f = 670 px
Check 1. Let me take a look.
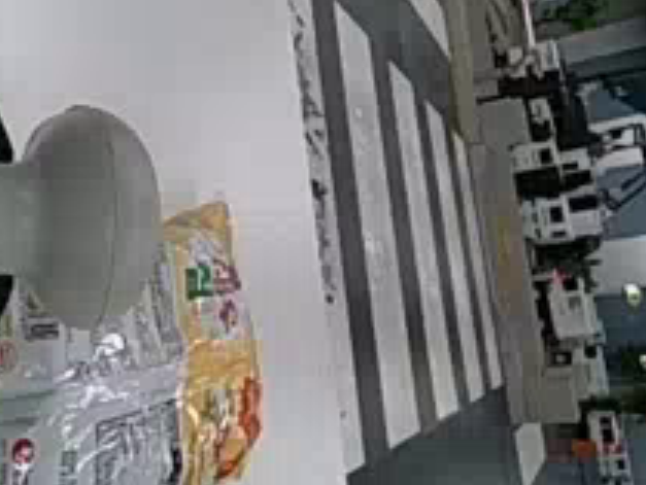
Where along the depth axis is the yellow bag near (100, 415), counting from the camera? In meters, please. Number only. 0.29
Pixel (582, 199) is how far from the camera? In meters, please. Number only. 9.56
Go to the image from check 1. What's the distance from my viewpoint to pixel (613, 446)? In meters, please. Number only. 11.76
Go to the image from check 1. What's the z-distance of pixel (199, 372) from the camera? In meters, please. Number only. 0.36
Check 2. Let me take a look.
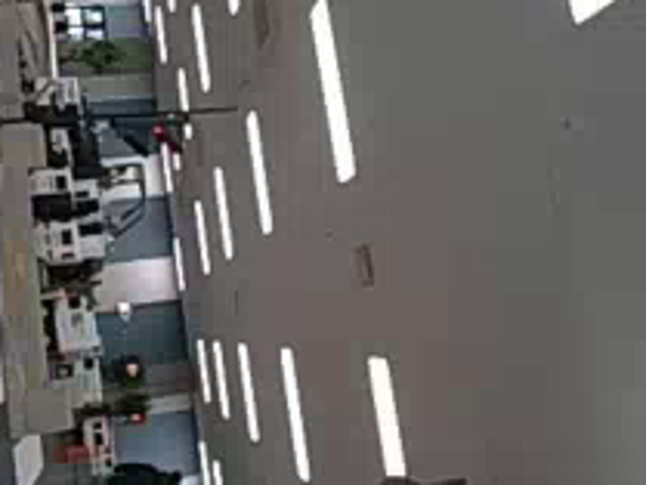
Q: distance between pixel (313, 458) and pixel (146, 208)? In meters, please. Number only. 7.80
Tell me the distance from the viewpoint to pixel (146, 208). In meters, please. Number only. 12.77
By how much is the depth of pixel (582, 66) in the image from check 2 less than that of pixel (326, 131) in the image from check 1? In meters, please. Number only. 0.70
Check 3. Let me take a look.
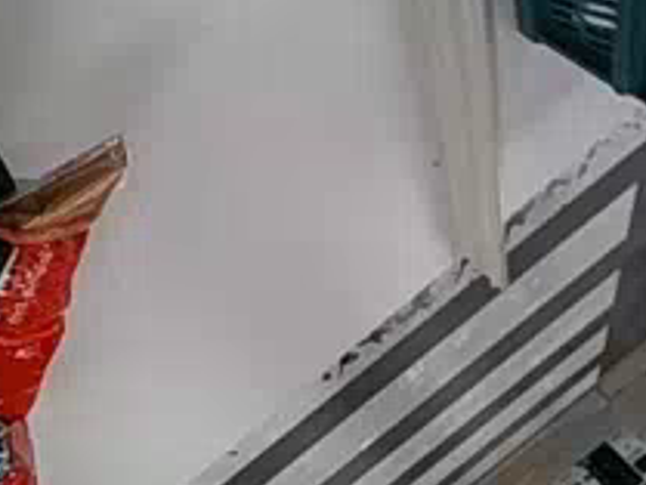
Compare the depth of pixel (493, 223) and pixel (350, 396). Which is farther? pixel (350, 396)
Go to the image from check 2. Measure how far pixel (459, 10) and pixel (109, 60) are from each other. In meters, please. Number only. 10.98
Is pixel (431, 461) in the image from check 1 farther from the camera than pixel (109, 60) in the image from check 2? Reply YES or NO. NO
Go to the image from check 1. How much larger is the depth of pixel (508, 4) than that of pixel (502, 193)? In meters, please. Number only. 3.20
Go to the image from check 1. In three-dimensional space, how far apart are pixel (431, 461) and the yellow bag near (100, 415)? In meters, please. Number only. 3.74
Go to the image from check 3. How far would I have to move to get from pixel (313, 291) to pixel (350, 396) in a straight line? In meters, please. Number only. 2.51
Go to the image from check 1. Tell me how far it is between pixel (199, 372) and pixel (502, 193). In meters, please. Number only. 7.40
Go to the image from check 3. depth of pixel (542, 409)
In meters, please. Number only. 5.46
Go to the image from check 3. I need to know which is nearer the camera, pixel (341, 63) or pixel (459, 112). pixel (341, 63)
